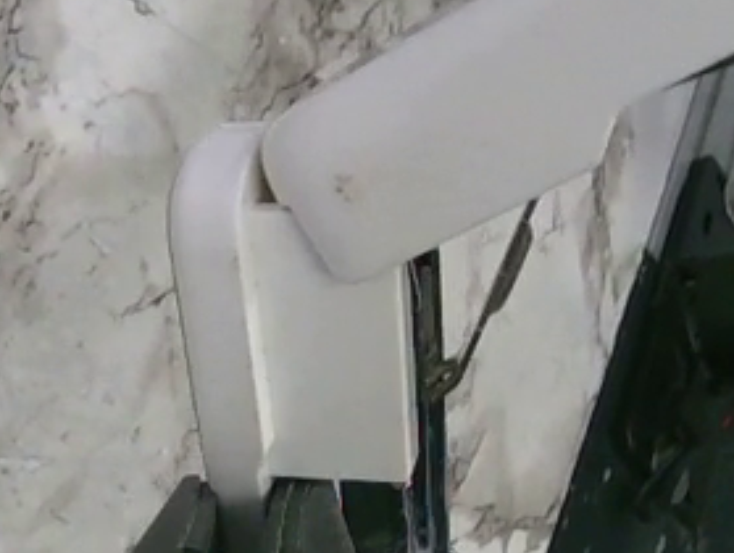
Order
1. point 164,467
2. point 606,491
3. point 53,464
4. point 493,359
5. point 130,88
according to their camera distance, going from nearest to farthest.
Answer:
point 53,464, point 164,467, point 130,88, point 493,359, point 606,491

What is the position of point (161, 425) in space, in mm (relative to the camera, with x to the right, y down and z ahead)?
(-57, 41, 281)

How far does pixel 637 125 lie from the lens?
1.739ft

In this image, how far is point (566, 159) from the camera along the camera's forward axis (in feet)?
0.393

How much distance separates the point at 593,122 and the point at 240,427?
56 mm

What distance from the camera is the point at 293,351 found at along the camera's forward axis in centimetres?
12.9

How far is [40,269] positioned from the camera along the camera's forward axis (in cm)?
26.5

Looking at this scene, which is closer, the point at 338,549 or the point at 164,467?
the point at 338,549

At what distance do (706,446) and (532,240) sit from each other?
14.2 cm

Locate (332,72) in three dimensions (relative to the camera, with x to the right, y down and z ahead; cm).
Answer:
(-1.3, -7.1, 36.9)

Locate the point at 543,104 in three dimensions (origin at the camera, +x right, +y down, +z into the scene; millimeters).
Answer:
(19, -19, 117)

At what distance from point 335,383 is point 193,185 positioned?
0.099 feet

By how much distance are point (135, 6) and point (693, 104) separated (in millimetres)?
366

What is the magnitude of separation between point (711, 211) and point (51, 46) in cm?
38.0

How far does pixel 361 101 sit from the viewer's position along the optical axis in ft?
0.398

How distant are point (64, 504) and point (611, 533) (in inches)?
10.14

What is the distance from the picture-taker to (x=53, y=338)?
26.3 centimetres

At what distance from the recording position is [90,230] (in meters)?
0.279

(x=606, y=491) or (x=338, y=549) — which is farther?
(x=606, y=491)

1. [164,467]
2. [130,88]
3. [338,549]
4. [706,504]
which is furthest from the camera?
[706,504]

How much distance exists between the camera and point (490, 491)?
0.382 metres

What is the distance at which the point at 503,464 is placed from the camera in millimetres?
391

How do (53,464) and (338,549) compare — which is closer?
(338,549)
